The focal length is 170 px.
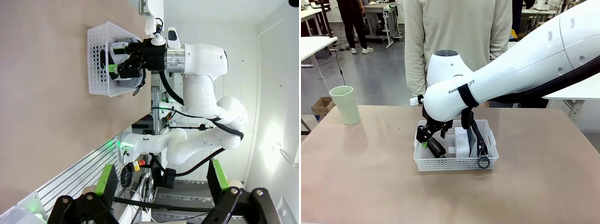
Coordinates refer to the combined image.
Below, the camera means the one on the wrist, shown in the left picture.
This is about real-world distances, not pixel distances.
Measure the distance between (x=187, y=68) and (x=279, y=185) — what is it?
109.85 inches

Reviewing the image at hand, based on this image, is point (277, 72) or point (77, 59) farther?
point (277, 72)

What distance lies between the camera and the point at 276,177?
6.893 ft

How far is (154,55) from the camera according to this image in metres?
0.436

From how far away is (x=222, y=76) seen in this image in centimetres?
313.9

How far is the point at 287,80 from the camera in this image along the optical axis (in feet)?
6.159

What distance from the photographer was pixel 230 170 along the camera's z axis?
3.553 m

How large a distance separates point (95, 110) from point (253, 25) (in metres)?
3.493

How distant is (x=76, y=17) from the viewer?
372 mm

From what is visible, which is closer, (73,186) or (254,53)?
(73,186)

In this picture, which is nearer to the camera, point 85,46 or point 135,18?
point 85,46

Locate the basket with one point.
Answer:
(98, 61)

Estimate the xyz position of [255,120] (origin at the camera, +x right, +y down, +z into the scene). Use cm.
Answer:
(224.0, 11.7, 308.9)

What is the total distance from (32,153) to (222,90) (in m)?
3.446

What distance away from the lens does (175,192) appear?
3684mm

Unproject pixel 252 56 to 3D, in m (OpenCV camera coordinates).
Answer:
(2.055, -1.157, 2.810)

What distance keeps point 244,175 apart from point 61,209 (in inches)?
171.95

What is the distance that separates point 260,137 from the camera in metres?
2.917
